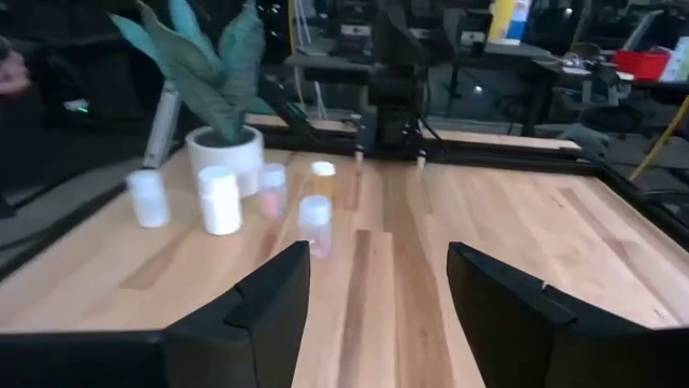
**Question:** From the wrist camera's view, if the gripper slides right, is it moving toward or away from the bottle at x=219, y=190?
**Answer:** away from

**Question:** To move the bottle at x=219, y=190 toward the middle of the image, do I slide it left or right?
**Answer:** right

